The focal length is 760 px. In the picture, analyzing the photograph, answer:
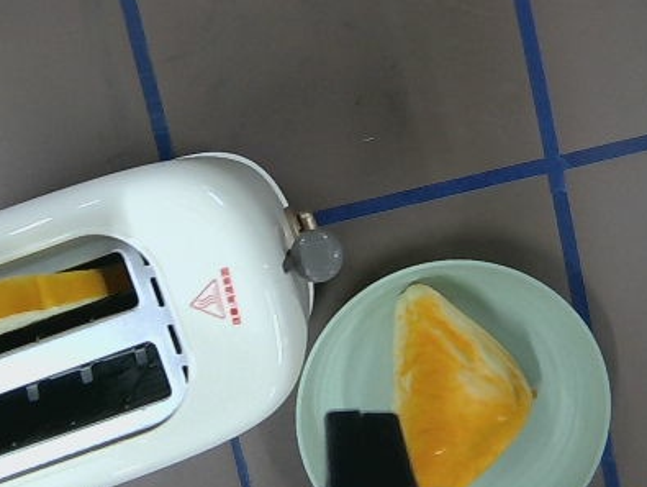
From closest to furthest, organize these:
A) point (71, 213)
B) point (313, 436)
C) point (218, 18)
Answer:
point (71, 213)
point (218, 18)
point (313, 436)

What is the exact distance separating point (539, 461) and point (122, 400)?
0.963ft

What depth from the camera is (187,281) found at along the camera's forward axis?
324mm

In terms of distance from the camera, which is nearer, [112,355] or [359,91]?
[112,355]

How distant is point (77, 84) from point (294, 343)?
0.784 ft

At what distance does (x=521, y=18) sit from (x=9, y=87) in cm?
32.5

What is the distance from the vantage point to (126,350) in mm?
337

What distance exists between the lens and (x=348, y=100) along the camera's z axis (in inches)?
18.67

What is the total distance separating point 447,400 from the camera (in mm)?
462

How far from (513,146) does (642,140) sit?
0.08m

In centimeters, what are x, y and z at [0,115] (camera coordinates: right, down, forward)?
(-20.3, -8.0, 46.8)

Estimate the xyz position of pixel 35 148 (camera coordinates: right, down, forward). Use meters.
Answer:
(-0.182, -0.060, 0.472)

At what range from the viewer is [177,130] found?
18.65 inches

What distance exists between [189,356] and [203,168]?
82 mm

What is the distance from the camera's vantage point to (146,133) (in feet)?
1.55

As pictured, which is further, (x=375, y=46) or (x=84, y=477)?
(x=375, y=46)

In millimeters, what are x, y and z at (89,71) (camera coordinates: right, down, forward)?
(-147, -108, 465)

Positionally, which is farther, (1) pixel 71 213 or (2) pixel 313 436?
(2) pixel 313 436

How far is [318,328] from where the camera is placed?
1.644 feet

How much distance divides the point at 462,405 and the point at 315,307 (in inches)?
4.33

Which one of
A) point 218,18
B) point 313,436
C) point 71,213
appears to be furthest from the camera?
point 313,436

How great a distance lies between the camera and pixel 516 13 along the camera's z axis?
18.40 inches

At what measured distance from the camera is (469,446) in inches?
18.58
